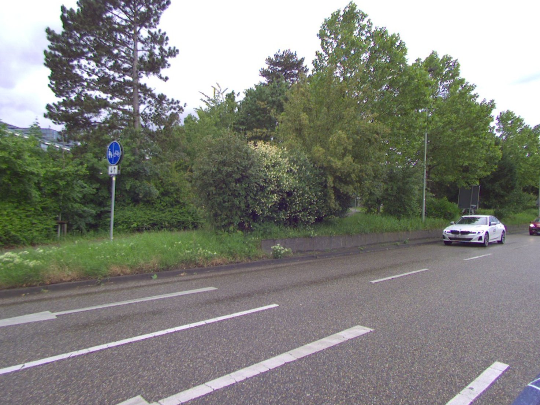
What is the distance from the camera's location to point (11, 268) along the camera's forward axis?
6.37m

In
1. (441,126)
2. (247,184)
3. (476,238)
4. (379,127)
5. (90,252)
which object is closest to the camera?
(90,252)

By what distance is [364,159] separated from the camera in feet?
50.3

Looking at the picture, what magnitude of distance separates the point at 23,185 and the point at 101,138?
21.0 feet

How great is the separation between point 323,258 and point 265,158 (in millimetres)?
3665

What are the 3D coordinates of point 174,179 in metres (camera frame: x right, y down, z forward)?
(-5.06, -1.16, 18.91)

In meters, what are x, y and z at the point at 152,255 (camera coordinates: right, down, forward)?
(-2.77, 1.20, 8.38)

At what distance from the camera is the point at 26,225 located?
1212 centimetres

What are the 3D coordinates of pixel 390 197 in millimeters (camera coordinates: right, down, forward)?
(6253, -240, 19390)

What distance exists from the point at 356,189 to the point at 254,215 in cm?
413

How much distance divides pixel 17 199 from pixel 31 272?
739 cm

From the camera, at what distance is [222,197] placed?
10.9 meters

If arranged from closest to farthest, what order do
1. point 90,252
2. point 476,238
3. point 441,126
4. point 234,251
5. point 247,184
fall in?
point 90,252
point 234,251
point 247,184
point 476,238
point 441,126

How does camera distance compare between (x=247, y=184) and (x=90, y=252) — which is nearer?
(x=90, y=252)

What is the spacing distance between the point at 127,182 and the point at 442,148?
841 inches

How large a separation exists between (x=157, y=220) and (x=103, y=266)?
35.5 ft

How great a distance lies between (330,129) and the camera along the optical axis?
53.8 ft

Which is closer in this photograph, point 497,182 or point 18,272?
point 18,272

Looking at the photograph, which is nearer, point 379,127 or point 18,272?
point 18,272

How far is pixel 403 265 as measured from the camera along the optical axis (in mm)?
10617

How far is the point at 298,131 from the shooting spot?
1530cm

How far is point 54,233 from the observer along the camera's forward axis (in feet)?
43.8

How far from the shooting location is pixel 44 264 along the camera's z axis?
6.73 meters
